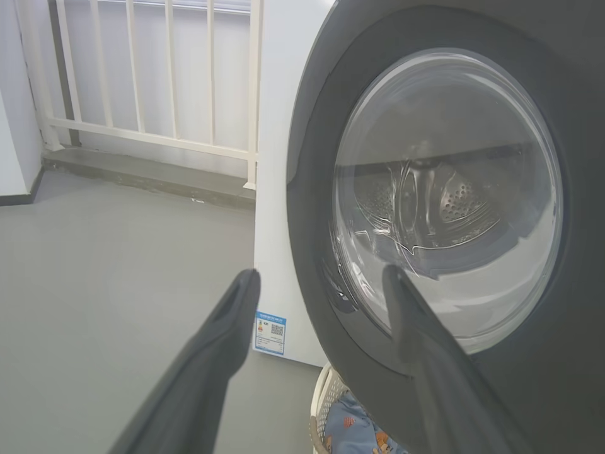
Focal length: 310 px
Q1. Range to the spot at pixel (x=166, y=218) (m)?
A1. roughly 1.359 metres

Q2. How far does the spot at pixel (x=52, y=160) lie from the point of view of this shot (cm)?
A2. roughly 173.7 centimetres

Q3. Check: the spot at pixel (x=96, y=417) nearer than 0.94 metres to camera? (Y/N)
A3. Y

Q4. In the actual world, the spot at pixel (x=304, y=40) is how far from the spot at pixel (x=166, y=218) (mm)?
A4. roughly 1109 millimetres

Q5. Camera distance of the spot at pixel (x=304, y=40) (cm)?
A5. roughly 43.9 centimetres

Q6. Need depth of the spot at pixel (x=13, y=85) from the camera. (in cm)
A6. roughly 136.8 centimetres

